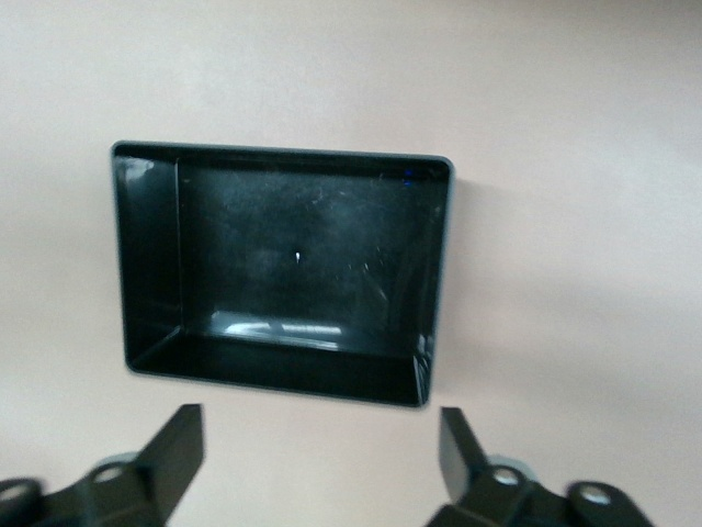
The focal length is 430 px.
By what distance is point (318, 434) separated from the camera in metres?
0.543

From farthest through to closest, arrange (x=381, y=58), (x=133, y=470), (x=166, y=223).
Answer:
1. (x=166, y=223)
2. (x=381, y=58)
3. (x=133, y=470)

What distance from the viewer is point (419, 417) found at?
1.707 ft

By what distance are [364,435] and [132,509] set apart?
47.5 cm

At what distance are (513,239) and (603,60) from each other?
0.646 feet

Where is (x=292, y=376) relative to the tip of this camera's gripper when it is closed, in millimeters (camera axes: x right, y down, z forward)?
(-54, 58, 286)

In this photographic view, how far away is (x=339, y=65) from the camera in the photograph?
1.492ft

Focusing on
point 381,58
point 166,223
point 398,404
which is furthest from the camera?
point 166,223

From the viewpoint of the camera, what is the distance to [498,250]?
1.542 ft

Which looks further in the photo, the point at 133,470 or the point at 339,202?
the point at 339,202

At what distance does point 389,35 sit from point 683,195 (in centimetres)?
34.7

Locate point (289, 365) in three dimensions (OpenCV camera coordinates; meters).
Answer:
(-0.072, 0.111, 0.472)

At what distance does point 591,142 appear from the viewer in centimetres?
43.6

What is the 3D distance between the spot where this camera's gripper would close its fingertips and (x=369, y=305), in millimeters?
338

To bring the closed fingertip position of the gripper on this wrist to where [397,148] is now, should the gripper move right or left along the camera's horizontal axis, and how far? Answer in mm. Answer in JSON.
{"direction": "right", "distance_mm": 59}

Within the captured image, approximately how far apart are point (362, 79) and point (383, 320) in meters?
0.269

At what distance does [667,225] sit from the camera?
1.449 feet

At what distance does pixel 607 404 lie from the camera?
0.486 meters

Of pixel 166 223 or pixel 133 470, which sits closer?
pixel 133 470

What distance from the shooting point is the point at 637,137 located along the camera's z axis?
43.0cm

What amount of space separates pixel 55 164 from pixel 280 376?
38.6cm

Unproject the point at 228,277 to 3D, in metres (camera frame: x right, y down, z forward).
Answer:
(-0.152, 0.015, 0.517)

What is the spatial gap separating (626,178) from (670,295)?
0.451 ft

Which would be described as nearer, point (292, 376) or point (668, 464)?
point (292, 376)

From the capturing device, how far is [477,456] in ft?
0.385

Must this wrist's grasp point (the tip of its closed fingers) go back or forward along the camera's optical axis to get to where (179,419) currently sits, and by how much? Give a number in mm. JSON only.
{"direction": "back", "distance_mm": 27}

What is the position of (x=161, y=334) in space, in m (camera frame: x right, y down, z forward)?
(-0.224, 0.081, 0.494)
